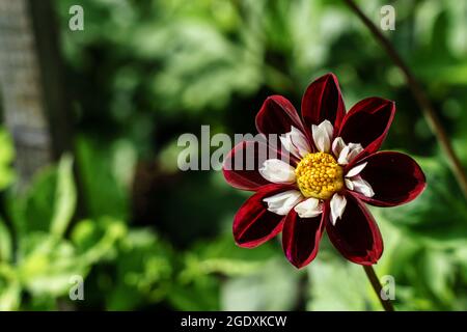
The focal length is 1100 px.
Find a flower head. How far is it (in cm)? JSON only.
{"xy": [323, 175], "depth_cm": 48.5}
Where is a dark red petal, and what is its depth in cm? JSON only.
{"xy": [392, 178], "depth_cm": 47.8}
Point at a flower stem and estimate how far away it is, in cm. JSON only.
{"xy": [378, 287], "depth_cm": 48.4}
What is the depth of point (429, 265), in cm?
64.1
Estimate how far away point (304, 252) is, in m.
0.484
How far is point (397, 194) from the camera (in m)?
0.475
